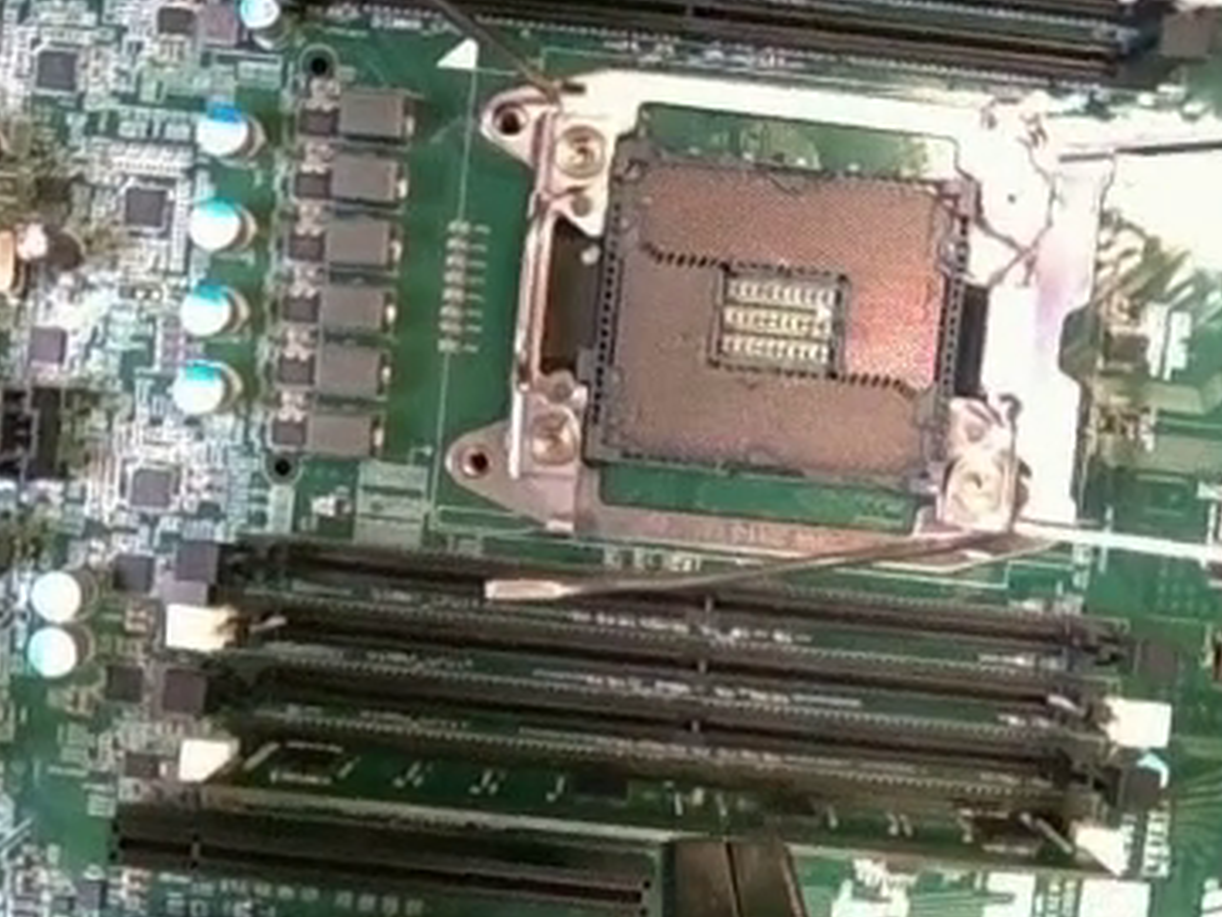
**Question:** How wide is the empty CPU socket at [765, 303], for grasping purposes?
A: 0.057 meters B: 0.080 meters
**Answer:** A

**Question:** the depth at the empty CPU socket at [765, 303]?
A: 0.611 meters B: 0.220 meters C: 0.367 meters D: 1.017 meters
**Answer:** B

